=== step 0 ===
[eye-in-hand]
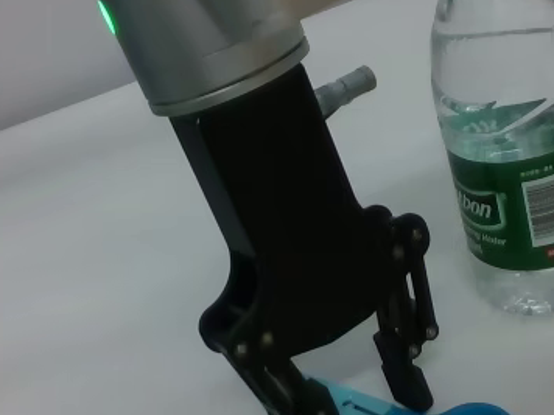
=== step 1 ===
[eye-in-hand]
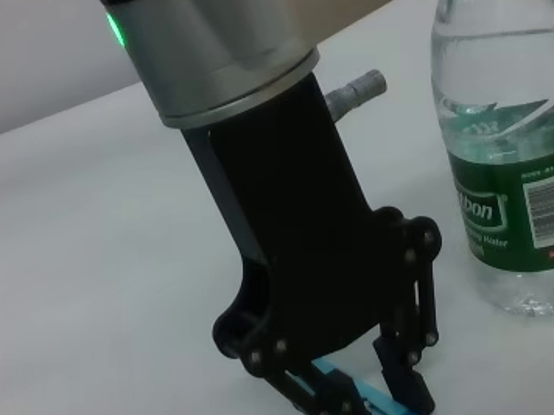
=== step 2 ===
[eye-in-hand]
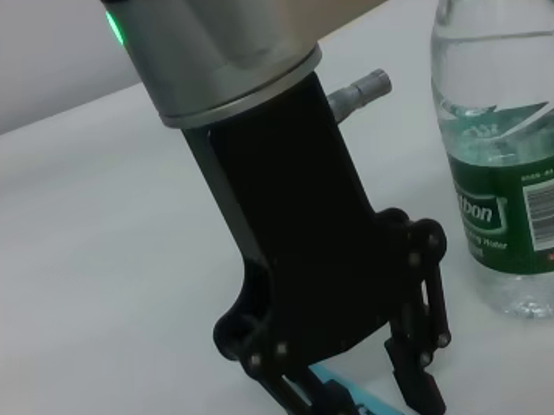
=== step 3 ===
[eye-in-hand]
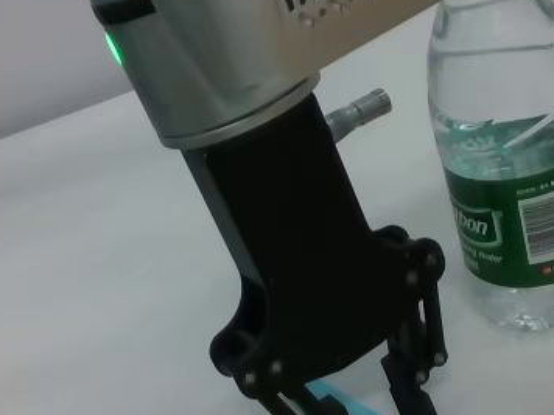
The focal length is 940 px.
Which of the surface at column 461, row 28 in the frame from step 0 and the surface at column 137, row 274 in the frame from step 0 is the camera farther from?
The surface at column 137, row 274 in the frame from step 0.
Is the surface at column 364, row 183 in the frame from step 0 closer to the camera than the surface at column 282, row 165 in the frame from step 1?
Nope.
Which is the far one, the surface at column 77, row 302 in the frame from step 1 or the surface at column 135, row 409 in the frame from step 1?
The surface at column 77, row 302 in the frame from step 1.
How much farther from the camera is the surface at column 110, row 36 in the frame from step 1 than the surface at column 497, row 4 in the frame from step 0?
42.0 cm.
